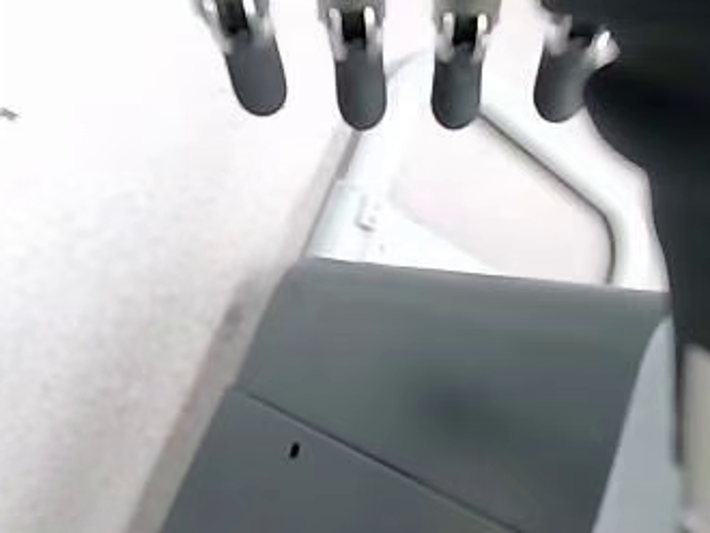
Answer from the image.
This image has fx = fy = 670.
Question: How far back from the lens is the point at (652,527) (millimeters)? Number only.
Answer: 262

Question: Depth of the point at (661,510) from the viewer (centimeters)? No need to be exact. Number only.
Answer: 27

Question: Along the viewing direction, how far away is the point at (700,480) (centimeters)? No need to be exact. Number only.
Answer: 7

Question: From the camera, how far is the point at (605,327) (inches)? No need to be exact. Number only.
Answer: 11

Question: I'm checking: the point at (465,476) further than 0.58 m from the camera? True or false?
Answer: false

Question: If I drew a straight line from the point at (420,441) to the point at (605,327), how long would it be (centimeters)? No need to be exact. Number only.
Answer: 11

